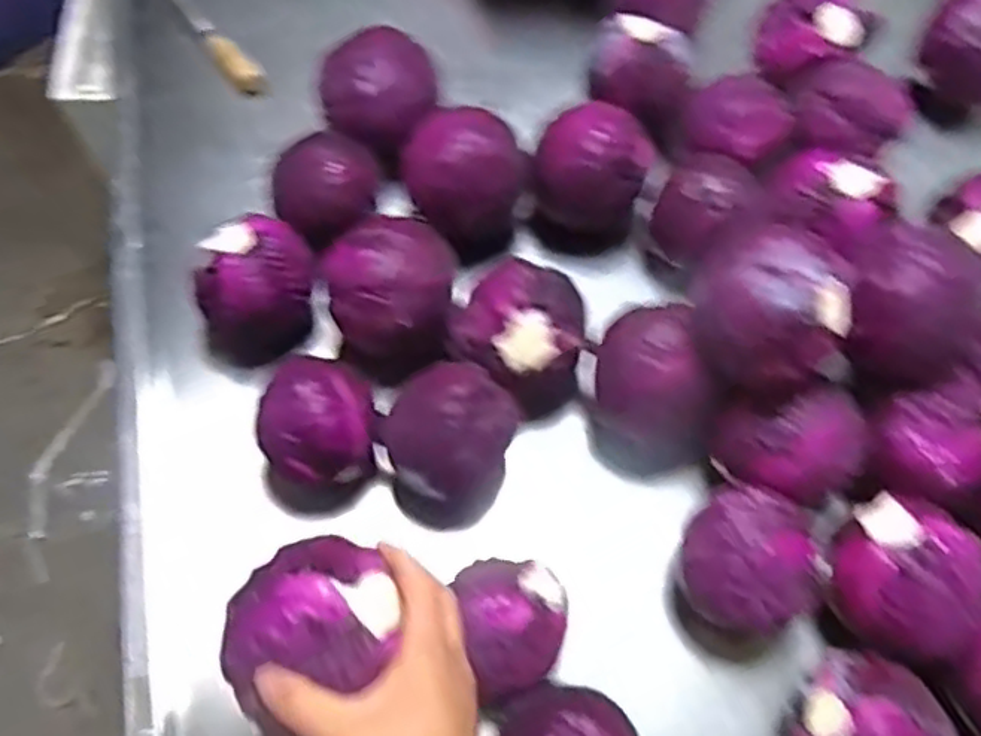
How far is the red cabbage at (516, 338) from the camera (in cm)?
67.3
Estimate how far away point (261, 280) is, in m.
0.661
